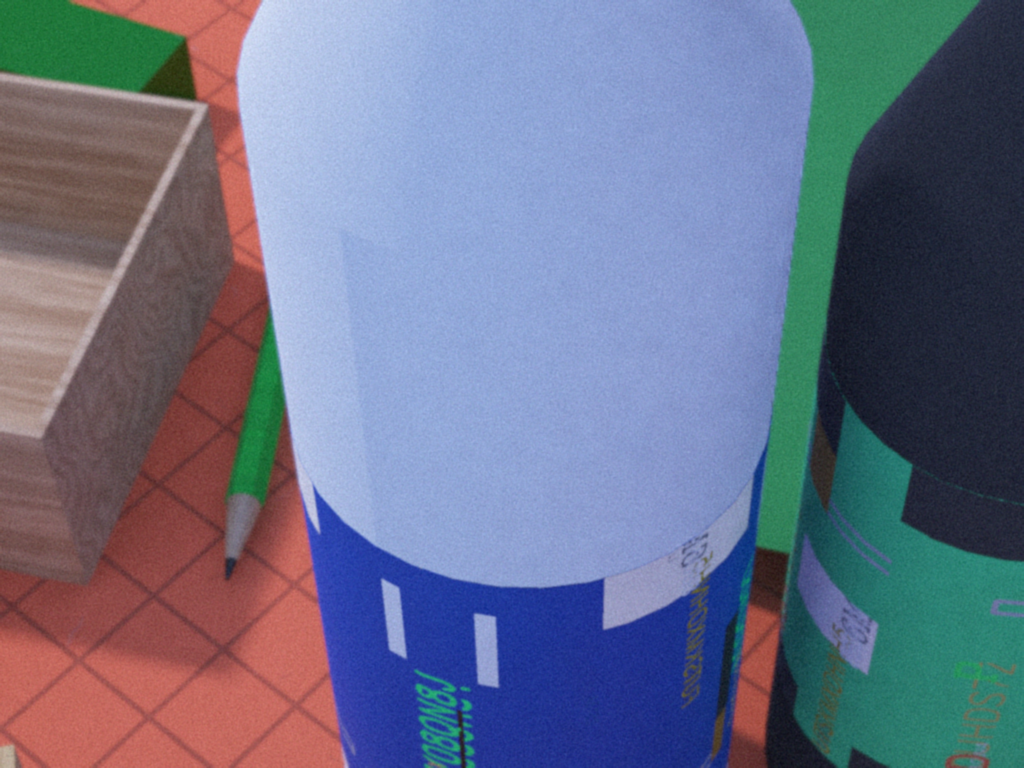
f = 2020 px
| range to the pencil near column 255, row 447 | 54.7 centimetres |
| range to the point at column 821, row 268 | 59.5 centimetres |
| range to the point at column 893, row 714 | 41.8 centimetres |
